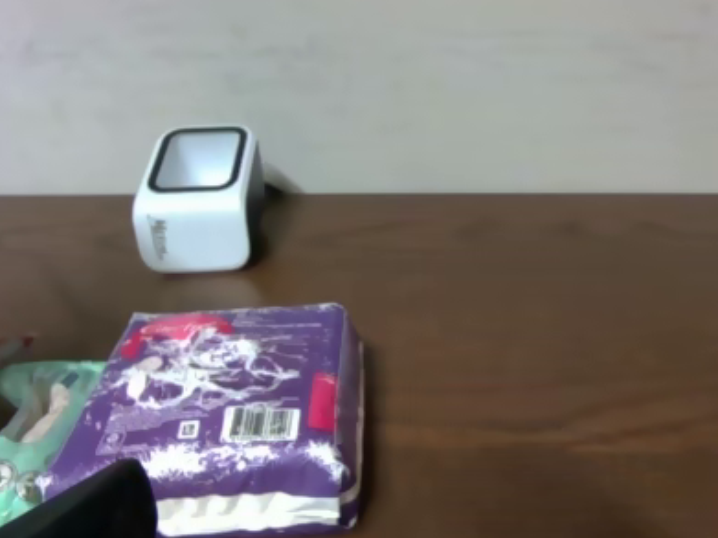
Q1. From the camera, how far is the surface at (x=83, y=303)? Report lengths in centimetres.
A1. 48 centimetres

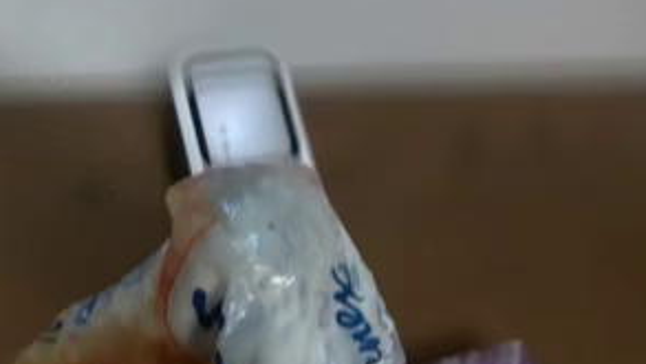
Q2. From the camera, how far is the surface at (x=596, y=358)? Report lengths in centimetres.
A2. 56 centimetres

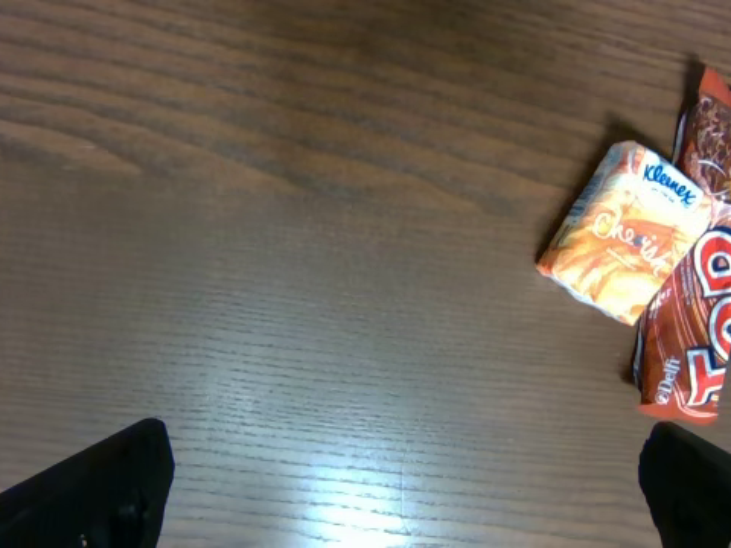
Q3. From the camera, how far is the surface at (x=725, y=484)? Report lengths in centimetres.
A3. 7 centimetres

